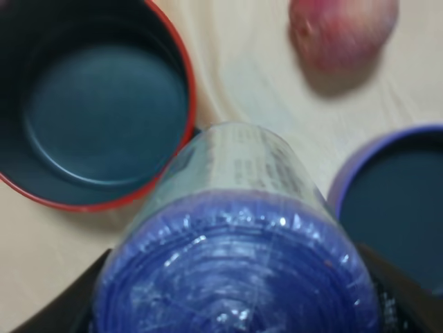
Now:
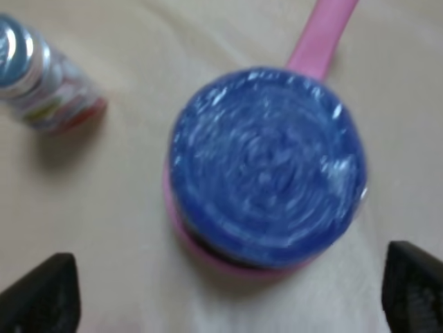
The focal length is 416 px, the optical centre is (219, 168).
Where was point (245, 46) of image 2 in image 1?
out of view
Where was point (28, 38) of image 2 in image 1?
out of view
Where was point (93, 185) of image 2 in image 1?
out of view
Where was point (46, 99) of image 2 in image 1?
out of view
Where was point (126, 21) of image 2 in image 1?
out of view
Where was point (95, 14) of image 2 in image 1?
out of view
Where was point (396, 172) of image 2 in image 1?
out of view
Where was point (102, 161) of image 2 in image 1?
out of view
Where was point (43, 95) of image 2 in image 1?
out of view
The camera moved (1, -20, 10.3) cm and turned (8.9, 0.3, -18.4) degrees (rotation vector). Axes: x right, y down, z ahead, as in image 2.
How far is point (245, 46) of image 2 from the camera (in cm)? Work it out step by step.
Same point in image 1: out of view, so can't triangulate
Depth by eye ≈ 24.2 cm
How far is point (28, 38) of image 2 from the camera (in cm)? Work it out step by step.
Same point in image 1: out of view, so can't triangulate
Depth by eye ≈ 16.1 cm
